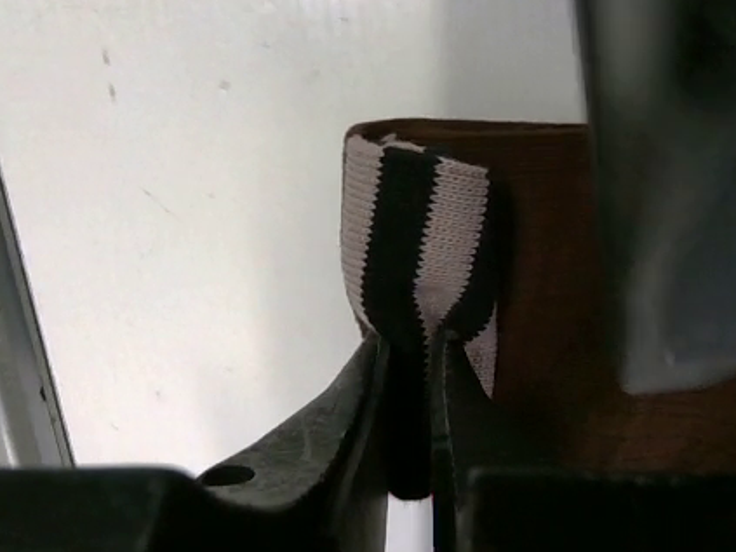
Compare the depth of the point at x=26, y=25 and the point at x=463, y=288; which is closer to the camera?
the point at x=463, y=288
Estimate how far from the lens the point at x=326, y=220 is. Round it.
16 centimeters
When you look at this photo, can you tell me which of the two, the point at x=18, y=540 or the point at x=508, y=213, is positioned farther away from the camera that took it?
the point at x=508, y=213
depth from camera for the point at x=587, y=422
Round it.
15 centimeters
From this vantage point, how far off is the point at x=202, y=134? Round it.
16 centimeters
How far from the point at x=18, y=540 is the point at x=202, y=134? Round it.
14 centimeters
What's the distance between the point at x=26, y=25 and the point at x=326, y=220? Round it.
8 centimeters
